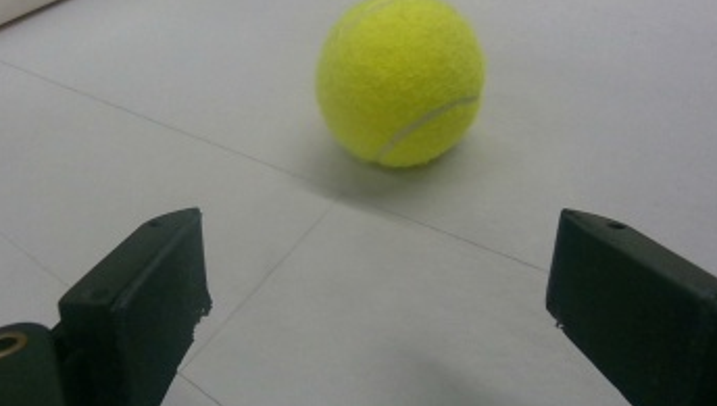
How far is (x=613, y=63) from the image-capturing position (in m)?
0.247

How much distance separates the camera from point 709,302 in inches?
2.49

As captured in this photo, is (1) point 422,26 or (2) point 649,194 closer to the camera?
(1) point 422,26

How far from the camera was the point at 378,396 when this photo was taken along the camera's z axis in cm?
12.9

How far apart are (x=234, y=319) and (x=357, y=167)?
86mm

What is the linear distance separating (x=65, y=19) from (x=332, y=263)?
349mm

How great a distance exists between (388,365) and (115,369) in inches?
3.51

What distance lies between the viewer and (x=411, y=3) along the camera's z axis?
162mm

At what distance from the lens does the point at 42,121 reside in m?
0.252

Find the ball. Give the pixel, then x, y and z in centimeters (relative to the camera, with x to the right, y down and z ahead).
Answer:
(399,78), at (1.4, -4.2, 15.6)

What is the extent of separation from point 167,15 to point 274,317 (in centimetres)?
29.9

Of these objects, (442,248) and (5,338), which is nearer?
(5,338)

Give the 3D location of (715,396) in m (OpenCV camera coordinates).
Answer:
(0.050, 0.027, 0.065)

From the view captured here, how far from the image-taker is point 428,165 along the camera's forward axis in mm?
200

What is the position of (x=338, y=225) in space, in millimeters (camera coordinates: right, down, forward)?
(-8, 9, 178)

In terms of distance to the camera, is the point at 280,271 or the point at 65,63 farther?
the point at 65,63

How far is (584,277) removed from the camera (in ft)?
0.287

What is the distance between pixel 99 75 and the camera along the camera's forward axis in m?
0.287
